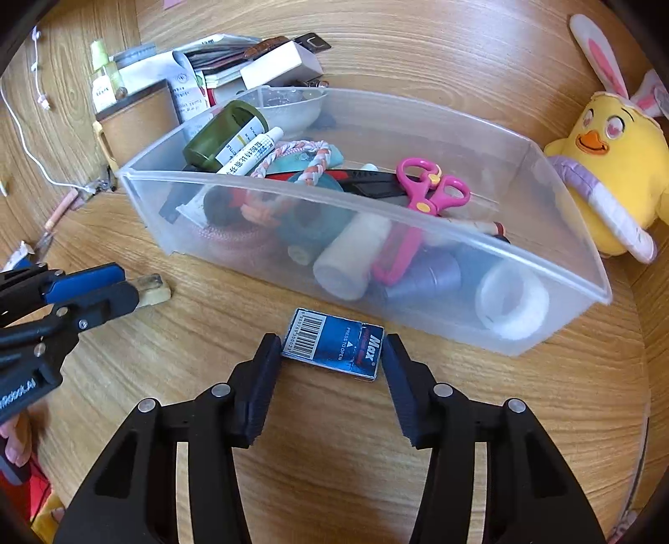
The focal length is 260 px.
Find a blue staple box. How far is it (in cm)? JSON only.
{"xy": [333, 343], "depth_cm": 12.2}
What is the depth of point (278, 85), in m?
0.23
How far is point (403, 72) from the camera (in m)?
0.23
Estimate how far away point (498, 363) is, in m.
0.12
